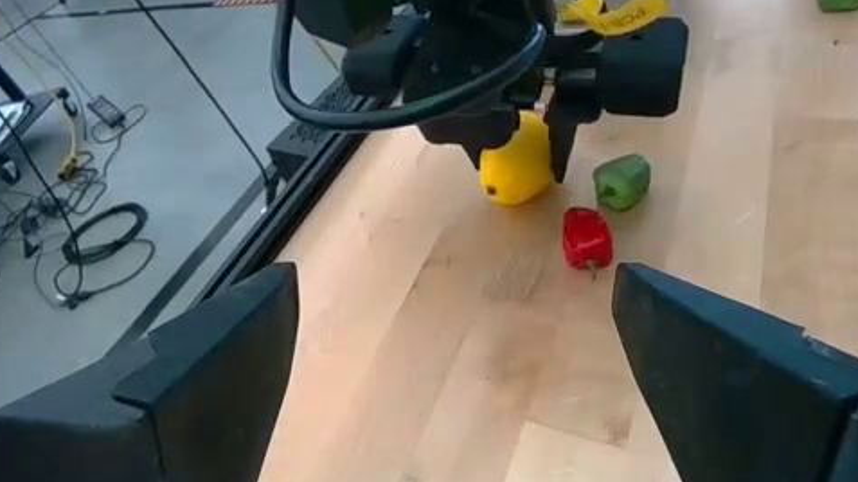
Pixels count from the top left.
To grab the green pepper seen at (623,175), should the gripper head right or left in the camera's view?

Right.

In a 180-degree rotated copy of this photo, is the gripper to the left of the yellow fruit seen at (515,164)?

No.

